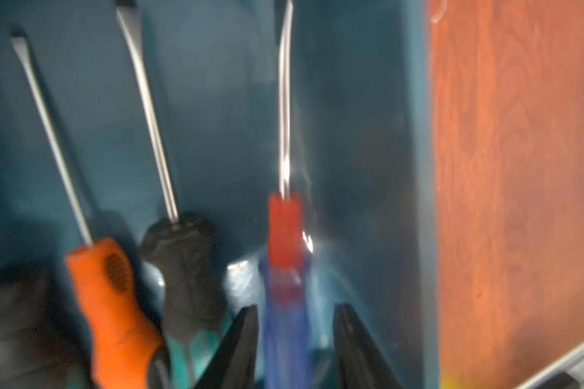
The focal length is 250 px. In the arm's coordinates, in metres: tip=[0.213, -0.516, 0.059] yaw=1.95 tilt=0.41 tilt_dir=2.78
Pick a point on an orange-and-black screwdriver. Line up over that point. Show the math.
Orange-and-black screwdriver: at (130, 361)
Going straight down, the gripper lands at: (281, 261)
Gap right in the image ≈ -0.062 m
Gap up in the image ≈ -0.018 m
Image right, in the arm's axes = (cos(yaw), sin(yaw)) = (cos(1.95), sin(1.95)) = (-0.370, 0.929)
Image up, in the arm's axes = (-sin(yaw), cos(yaw)) = (-0.929, -0.370)
Move = gap right * image right + gap up * image up = -0.062 * (-0.370, 0.929) + (-0.018) * (-0.929, -0.370) = (0.040, -0.051) m
Goal = tip + move = (0.213, -0.516) + (0.040, -0.051) = (0.253, -0.567) m
Length of the move = sqrt(0.040^2 + (-0.051)^2) = 0.065 m
Lined up before the move (within 0.02 m)? 0.065 >= 0.02, so no
